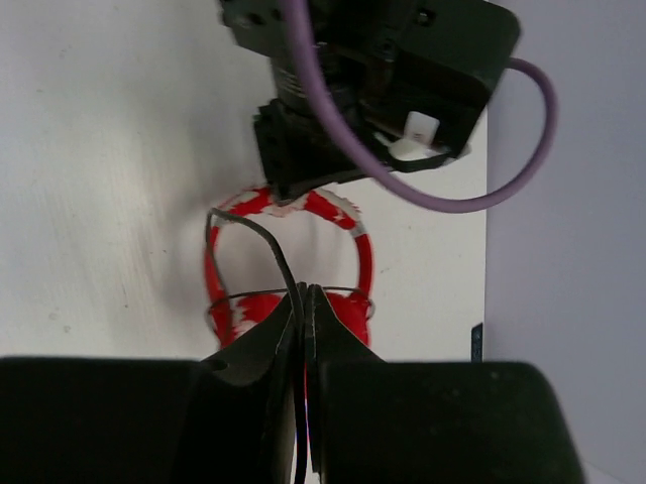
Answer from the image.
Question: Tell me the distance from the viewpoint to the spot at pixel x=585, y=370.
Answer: Approx. 0.579 meters.

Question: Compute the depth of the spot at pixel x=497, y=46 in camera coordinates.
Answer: Approx. 0.161 meters.

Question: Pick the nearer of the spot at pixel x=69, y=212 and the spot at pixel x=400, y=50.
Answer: The spot at pixel x=400, y=50.

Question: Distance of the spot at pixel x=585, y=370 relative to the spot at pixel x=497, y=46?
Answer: Approx. 0.588 meters.

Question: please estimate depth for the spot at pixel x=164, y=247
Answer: Approx. 0.366 meters.

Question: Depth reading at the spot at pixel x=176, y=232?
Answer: Approx. 0.369 meters.

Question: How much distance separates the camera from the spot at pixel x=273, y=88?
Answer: Approx. 0.399 meters.

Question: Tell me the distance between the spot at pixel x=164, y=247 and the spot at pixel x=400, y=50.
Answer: Approx. 0.281 meters.

